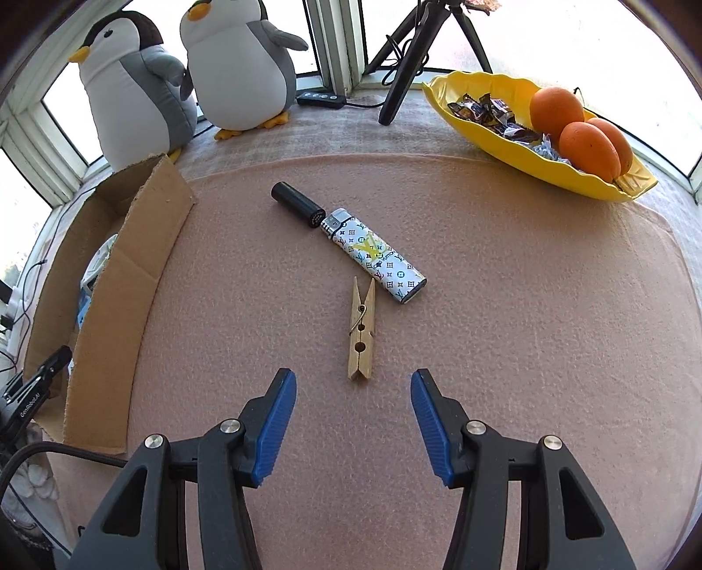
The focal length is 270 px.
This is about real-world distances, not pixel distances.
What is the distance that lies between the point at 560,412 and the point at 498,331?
70 mm

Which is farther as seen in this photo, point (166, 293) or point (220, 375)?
point (166, 293)

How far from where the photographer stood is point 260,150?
25.3 cm

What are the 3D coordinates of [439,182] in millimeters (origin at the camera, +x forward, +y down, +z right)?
(201, -101, 72)

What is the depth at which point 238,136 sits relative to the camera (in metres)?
0.277

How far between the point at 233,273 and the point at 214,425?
0.356ft

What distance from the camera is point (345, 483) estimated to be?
0.125 metres

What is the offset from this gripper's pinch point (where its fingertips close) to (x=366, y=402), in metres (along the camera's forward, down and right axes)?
(0.014, 0.018, 0.007)

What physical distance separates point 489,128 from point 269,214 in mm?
224

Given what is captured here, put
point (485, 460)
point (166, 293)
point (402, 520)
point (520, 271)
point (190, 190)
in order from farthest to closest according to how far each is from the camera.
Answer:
point (190, 190)
point (166, 293)
point (520, 271)
point (402, 520)
point (485, 460)

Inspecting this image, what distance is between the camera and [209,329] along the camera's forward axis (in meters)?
0.171

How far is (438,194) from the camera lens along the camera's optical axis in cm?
19.6

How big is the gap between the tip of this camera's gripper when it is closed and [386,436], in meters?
0.040

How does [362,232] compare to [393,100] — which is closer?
[362,232]

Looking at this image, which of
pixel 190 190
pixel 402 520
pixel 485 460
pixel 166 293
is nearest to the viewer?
pixel 485 460

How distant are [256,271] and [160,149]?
286 mm

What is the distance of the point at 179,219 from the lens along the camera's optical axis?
20.7cm

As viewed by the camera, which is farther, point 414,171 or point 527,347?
point 414,171

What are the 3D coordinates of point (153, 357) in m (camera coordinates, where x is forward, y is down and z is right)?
(0.167, 0.041, -0.155)

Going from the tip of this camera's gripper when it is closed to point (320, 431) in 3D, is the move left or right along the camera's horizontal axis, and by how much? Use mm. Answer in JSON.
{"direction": "left", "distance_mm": 19}

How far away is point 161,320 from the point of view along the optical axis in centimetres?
17.9

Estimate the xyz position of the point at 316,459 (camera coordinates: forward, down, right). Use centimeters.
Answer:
(13.3, 8.6, -2.0)

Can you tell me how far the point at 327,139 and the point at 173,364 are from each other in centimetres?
25.2

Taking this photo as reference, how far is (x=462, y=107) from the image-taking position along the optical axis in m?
0.191

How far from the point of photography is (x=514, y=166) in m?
0.179

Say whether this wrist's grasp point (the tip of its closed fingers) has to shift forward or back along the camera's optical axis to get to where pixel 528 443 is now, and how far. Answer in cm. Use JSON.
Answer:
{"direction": "back", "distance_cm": 6.0}

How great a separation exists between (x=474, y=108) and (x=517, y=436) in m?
0.281
